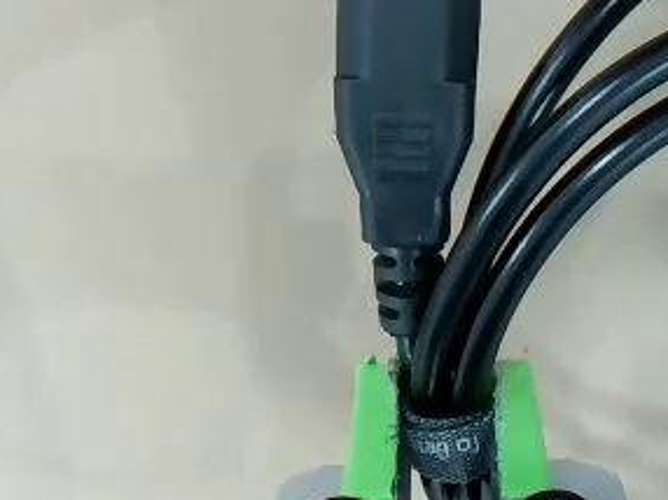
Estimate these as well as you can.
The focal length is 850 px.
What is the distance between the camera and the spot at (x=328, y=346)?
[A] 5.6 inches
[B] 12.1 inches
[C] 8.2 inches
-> C
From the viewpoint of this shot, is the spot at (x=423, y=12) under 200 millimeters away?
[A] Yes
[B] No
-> A
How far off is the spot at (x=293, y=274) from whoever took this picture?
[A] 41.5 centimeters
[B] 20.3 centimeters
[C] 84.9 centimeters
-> B
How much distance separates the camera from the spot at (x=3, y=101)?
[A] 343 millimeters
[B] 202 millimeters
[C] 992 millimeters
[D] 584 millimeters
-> B
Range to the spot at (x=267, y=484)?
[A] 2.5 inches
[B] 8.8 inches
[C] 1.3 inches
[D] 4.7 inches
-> B
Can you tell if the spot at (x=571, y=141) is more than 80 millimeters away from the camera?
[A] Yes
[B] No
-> A
